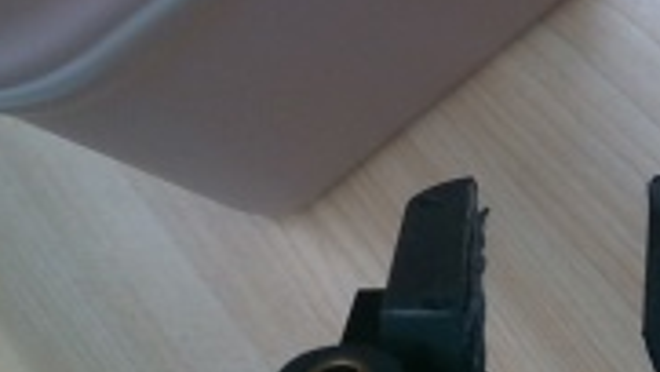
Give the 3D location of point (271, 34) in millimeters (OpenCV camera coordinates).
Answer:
(-10, -28, 149)

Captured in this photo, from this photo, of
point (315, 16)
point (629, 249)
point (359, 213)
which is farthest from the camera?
point (359, 213)

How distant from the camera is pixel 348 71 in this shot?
18.3 centimetres

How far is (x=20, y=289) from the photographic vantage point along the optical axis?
0.267 m

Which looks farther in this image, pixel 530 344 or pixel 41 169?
pixel 41 169

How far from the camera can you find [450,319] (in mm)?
77

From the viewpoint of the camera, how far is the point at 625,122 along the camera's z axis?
0.744ft

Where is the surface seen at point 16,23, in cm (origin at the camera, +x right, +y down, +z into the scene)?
(-4.1, -2.2, 11.6)

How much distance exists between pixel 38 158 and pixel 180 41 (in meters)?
0.156

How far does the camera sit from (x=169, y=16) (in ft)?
0.411

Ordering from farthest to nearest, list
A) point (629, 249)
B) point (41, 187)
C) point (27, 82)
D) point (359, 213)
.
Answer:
point (41, 187) → point (359, 213) → point (629, 249) → point (27, 82)

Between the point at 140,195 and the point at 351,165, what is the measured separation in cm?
7.0

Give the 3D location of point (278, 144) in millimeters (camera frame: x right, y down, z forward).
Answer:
(-11, -10, 195)

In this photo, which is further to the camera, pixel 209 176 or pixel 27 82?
pixel 209 176

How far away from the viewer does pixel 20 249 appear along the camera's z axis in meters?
0.270

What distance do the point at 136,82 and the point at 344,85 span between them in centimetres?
6.2

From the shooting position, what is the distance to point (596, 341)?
0.217 metres

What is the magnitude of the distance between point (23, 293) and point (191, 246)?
0.054 m

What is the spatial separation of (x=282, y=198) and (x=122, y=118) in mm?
82

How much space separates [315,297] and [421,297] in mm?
164

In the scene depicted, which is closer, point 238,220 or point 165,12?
point 165,12

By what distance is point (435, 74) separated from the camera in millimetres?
219

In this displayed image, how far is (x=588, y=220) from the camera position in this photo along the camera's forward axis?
0.224 m
